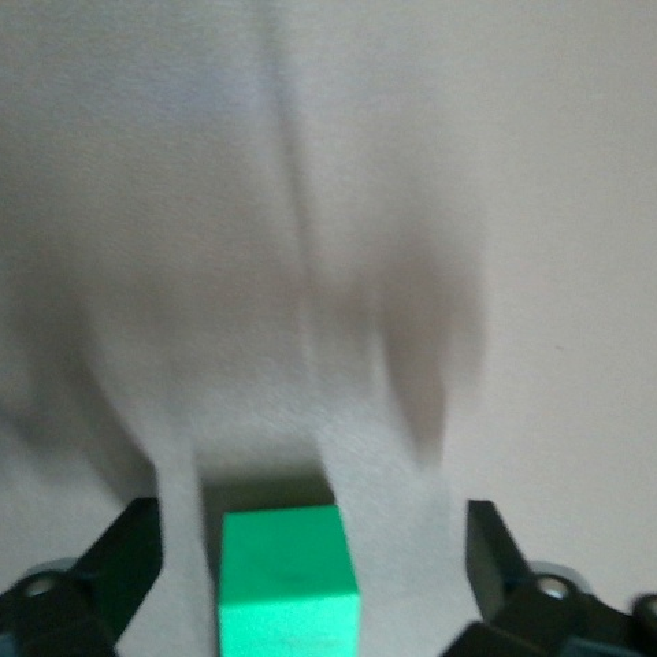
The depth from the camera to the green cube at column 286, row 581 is thirteen centimetres.
